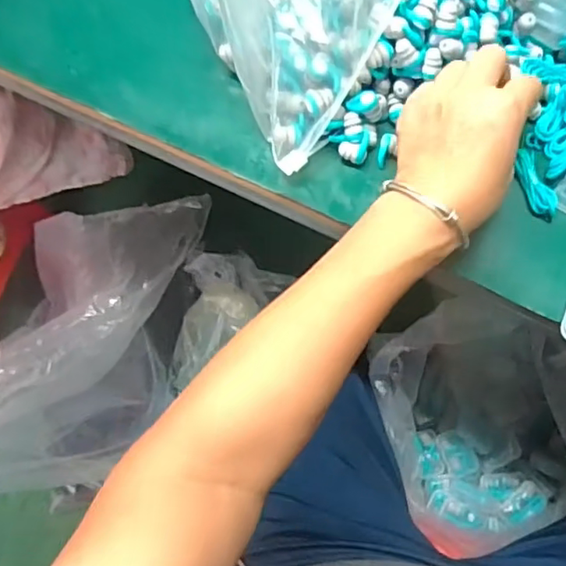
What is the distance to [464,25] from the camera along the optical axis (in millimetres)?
366

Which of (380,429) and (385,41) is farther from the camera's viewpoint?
(380,429)

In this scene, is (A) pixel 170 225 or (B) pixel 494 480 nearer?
(B) pixel 494 480

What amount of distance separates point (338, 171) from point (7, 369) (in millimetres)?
476

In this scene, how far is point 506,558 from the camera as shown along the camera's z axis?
0.475m

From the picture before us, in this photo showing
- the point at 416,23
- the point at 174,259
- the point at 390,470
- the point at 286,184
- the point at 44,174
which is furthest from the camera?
the point at 44,174

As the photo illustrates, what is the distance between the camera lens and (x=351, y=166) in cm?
39.9

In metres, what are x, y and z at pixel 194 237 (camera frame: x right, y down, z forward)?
(-0.111, -0.057, 0.789)

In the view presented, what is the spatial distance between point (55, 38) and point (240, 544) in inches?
15.52

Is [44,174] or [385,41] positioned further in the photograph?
[44,174]

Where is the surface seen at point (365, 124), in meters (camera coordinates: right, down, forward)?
(0.060, -0.107, 0.389)

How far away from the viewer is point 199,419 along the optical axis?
289 millimetres

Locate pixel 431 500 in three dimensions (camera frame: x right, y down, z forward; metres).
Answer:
(0.175, 0.256, 0.608)

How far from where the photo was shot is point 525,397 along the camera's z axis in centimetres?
62.5

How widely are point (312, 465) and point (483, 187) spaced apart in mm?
328

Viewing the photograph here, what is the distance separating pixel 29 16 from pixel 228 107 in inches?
7.04

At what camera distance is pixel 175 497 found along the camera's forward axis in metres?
0.264

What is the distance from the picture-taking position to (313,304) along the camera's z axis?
0.307m

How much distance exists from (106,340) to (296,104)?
1.417 ft

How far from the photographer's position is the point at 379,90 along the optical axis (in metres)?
0.395

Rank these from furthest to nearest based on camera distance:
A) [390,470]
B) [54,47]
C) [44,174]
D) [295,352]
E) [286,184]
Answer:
[44,174] > [390,470] > [54,47] > [286,184] > [295,352]

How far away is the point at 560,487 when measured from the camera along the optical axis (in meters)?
0.593

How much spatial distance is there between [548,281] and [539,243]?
2.8cm
